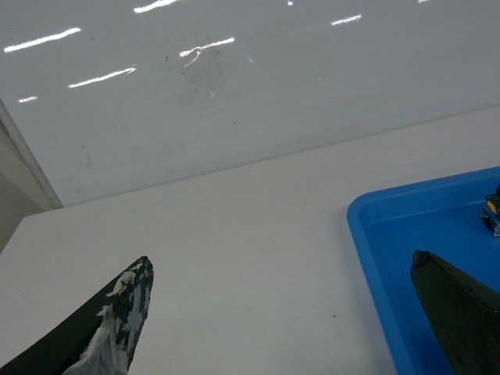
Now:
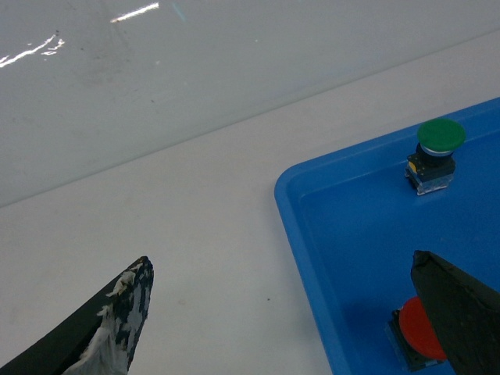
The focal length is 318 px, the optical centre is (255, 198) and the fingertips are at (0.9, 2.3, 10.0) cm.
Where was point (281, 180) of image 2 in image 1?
[354, 205]
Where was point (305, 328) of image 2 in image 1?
[373, 349]
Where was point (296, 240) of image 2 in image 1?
[369, 261]
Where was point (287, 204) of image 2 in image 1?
[360, 228]
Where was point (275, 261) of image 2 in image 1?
[343, 281]
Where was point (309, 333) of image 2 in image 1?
[378, 354]
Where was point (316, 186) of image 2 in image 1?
[387, 215]
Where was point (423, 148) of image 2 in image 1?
out of view
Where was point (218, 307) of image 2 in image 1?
[283, 317]
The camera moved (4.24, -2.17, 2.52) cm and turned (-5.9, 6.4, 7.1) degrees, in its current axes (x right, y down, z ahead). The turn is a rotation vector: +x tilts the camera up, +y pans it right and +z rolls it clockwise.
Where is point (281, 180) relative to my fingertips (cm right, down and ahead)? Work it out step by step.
In image 1: (354, 205)
Lens distortion: small
Without the rotation = (354, 205) rotated by (5.9, -6.4, -7.1) degrees = (315, 163)
Shift in x = 315 - 281 = 34 px
Pixels from centre = 315 - 255 = 60 px
Depth = (focal length * move right - pixels from centre * move ahead) / shift = (318 * 4.24 - 60 * 2.52) / 34 = (1348.32 - 151.2) / 34 = 1197.12 / 34 = 35.2 cm
Right of the camera = (x - centre x) * depth / focal length = (281 - 255) * 35.2 / 318 = 2.9 cm
Down from the camera = (y - centre y) * depth / focal length = (180 - 198) * 35.2 / 318 = -2.0 cm
Offset = (right, down, depth) - fingertips = (2.9, -2.0, 35.2) - (0.9, 2.3, 10.0) = (2.0, -4.3, 25.2) cm
If I closed now, would that point be between the fingertips? no
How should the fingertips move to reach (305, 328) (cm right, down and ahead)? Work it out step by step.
In image 1: (373, 349)
Lens distortion: small
Without the rotation = (373, 349) rotated by (5.9, -6.4, -7.1) degrees = (345, 294)
Shift in x = 345 - 305 = 40 px
Pixels from centre = 345 - 255 = 90 px
Depth = (focal length * move right - pixels from centre * move ahead) / shift = (318 * 4.24 - 90 * 2.52) / 40 = (1348.32 - 226.8) / 40 = 1121.52 / 40 = 28.0 cm
Right of the camera = (x - centre x) * depth / focal length = (305 - 255) * 28.0 / 318 = 4.4 cm
Down from the camera = (y - centre y) * depth / focal length = (328 - 198) * 28.0 / 318 = 11.4 cm
Offset = (right, down, depth) - fingertips = (4.4, 11.4, 28.0) - (0.9, 2.3, 10.0) = (3.5, 9.1, 18.0) cm
If I closed now, would that point be between the fingertips? no
